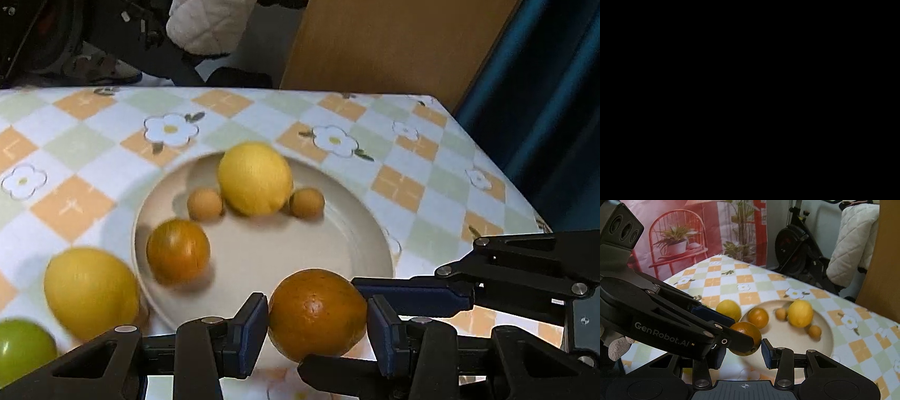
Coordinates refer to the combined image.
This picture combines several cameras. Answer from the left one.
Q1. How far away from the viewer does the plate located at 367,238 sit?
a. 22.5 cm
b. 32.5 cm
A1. b.

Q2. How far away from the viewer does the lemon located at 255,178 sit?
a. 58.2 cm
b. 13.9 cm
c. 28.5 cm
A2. c.

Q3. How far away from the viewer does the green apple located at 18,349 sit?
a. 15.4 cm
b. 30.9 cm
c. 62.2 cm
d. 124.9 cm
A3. a.

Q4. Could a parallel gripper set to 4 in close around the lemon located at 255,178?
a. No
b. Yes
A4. b.

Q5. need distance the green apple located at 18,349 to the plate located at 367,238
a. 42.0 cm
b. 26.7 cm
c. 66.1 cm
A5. b.

